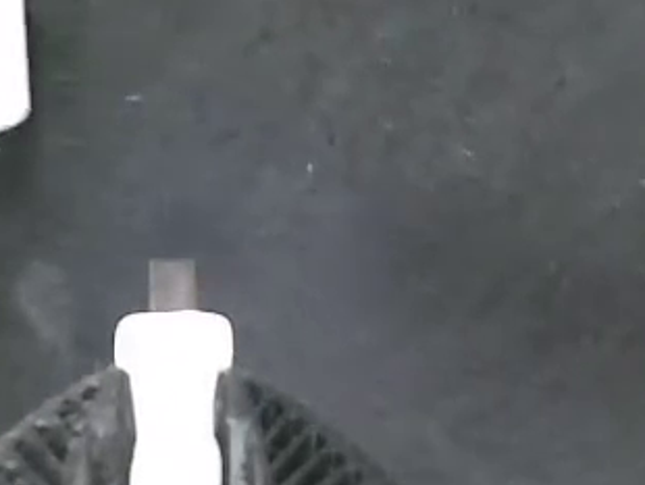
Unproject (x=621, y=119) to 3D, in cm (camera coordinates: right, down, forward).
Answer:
(5.6, -2.3, 18.7)

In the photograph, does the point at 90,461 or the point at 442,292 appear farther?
the point at 442,292

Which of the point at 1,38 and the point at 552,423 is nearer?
the point at 1,38

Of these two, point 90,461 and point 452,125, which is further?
point 452,125

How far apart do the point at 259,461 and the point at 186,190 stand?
0.084 m

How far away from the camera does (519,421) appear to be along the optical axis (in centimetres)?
20.2

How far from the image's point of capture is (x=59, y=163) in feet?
0.595

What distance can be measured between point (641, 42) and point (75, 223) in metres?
0.113

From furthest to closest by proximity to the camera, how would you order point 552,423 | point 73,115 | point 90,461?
1. point 552,423
2. point 73,115
3. point 90,461

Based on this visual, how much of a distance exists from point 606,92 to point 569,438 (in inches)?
2.82

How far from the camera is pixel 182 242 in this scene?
0.187 metres

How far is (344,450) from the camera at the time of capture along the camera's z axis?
111 millimetres

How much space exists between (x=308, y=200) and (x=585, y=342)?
64 millimetres

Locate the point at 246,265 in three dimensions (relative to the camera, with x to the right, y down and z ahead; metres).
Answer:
(-0.015, 0.005, 0.189)

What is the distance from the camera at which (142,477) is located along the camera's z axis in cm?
12.1

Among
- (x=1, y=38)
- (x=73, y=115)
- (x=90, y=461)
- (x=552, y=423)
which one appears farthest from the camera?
(x=552, y=423)

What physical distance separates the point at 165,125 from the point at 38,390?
6.2 cm

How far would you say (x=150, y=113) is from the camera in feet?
0.592

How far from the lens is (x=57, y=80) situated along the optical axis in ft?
0.582

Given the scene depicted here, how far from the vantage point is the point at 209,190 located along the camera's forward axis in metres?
0.185

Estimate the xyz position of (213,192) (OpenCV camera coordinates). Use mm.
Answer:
(-21, -10, 185)

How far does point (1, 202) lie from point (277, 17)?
0.213ft

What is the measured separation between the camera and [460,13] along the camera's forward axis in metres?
0.180
